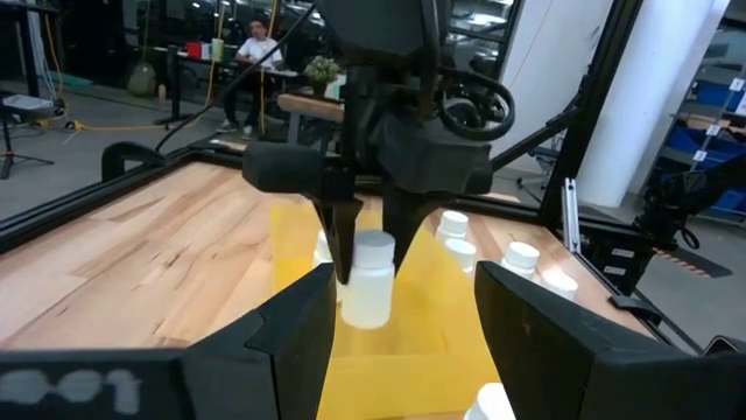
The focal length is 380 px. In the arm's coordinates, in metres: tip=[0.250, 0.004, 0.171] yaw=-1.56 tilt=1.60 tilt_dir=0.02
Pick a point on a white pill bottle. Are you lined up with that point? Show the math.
White pill bottle: at (370, 280)
Spot straight below the gripper: below the image
Error right in the image: about 0.001 m
Error up in the image: about 0.152 m
Image right, in the arm's axes = (cos(yaw), sin(yaw)) = (cos(-1.56), sin(-1.56)) = (0.011, -1.000)
Image up, in the arm's axes = (-sin(yaw), cos(yaw)) = (1.000, 0.011)
Move = error right * image right + error up * image up = 0.001 * (0.011, -1.000) + 0.152 * (1.000, 0.011) = (0.152, 0.001) m
Target = tip + move = (0.250, 0.004) + (0.152, 0.001) = (0.402, 0.005) m
Distance to move = sqrt(0.152^2 + 0.001^2) = 0.152 m
Lined up (within 0.02 m)? 0.152 >= 0.02, so no
